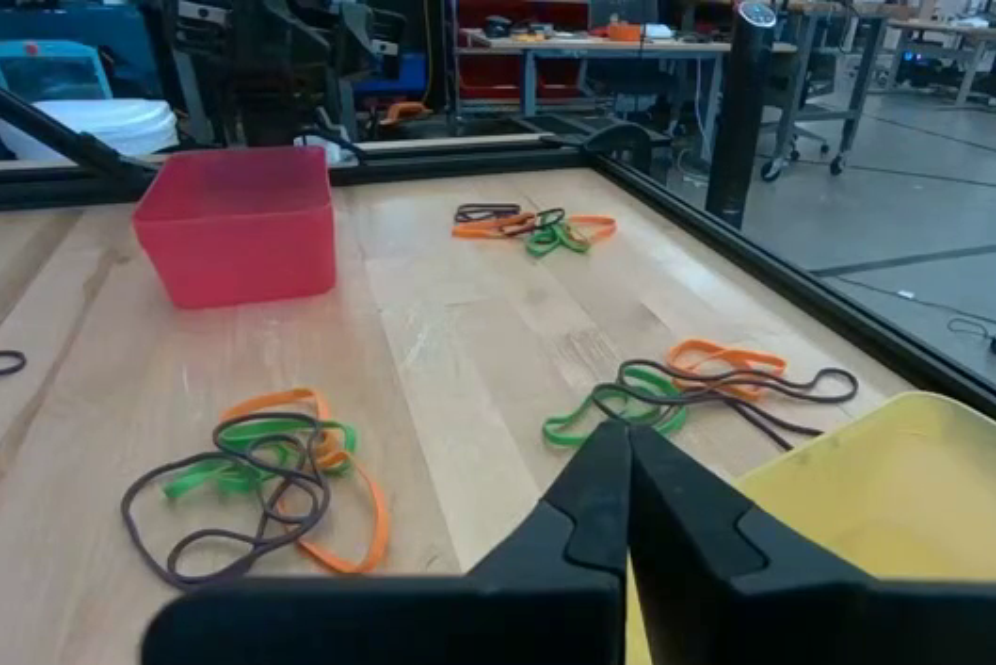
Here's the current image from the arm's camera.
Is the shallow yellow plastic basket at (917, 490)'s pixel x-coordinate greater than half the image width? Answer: Yes.
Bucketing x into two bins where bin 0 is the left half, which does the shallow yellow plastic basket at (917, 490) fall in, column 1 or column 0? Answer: Column 1.
